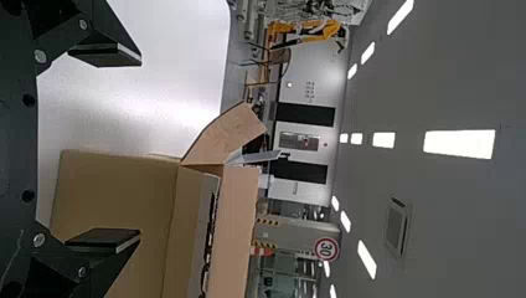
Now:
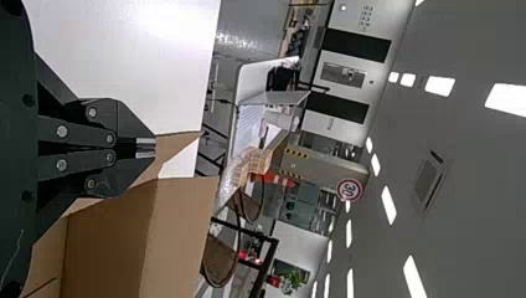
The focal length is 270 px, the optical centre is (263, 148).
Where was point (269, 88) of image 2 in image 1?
[245, 152]
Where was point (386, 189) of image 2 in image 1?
[361, 243]
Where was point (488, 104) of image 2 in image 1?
[426, 149]
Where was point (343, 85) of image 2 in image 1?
[300, 150]
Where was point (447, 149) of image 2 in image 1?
[405, 194]
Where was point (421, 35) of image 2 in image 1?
[358, 101]
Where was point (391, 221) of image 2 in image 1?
[373, 276]
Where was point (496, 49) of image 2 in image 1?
[419, 105]
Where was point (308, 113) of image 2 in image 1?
[272, 181]
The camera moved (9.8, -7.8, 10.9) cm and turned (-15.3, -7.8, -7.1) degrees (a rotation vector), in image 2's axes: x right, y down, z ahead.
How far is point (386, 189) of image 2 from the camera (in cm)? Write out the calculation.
Match in image 1: (361, 243)
Lens distortion: small
Corrected for the turn = (361, 243) rotated by (15.3, 7.8, 7.1) degrees = (389, 184)
Disparity in y = 184 - 189 = -5 px, too small to triangulate
Estimated depth: about 585.3 cm
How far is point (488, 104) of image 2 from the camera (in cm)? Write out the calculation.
Match in image 1: (426, 149)
Lens distortion: small
Corrected for the turn = (426, 149) rotated by (15.3, 7.8, 7.1) degrees = (490, 97)
Disparity in y = 97 - 104 = -7 px, too small to triangulate
Estimated depth: about 295.7 cm
